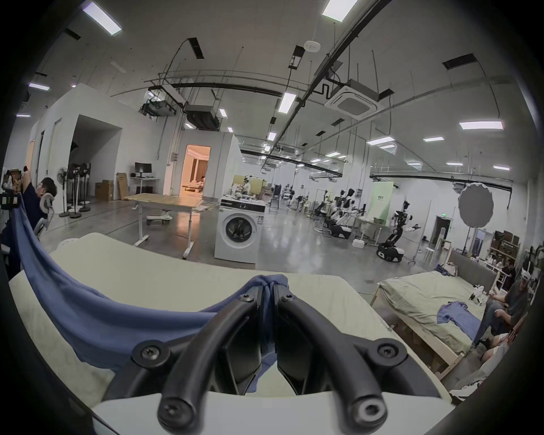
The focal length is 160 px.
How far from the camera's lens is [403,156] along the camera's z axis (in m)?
7.169

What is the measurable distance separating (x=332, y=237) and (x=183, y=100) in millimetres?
6379

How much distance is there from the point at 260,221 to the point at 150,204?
4.596 ft

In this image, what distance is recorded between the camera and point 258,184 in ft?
24.216

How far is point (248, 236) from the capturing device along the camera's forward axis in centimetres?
217.0

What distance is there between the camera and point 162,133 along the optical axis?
4.928 m

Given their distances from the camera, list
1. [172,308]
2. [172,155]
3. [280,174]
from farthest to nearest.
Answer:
[280,174] → [172,155] → [172,308]

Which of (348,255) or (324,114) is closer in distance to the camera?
(348,255)

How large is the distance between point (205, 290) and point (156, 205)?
1476 millimetres

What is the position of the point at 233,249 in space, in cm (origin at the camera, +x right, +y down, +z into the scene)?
(-51.6, 41.7, 207.1)

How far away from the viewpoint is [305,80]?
4.226 metres

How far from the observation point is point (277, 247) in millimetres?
3067

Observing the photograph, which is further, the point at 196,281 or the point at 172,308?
the point at 196,281

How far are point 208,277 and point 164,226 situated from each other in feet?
8.865

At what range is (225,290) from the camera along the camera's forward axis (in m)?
0.709

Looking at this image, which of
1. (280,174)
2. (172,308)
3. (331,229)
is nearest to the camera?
(172,308)

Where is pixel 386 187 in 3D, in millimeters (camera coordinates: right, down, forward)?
(3698, -999, 4303)

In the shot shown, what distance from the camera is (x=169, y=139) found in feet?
16.671

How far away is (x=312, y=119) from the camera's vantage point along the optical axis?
7360 millimetres

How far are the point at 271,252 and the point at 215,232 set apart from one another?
50.40 inches

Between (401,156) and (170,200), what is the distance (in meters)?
11.307

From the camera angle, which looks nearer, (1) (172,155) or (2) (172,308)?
(2) (172,308)

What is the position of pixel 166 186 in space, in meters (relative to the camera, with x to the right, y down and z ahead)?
(-4.364, -1.303, 5.676)
